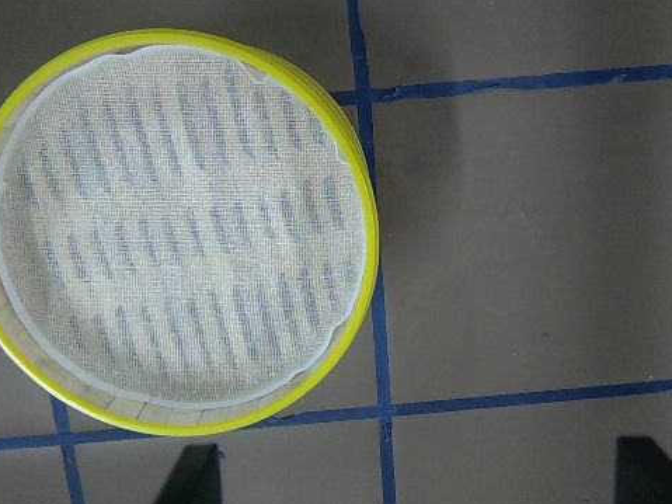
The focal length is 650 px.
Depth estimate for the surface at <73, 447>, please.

512 millimeters.

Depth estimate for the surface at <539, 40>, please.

424 millimeters.

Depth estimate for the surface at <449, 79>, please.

431 millimeters.

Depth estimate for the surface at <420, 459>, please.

510 millimeters.

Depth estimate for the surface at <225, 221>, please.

376 millimeters.

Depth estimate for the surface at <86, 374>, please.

386 millimeters.

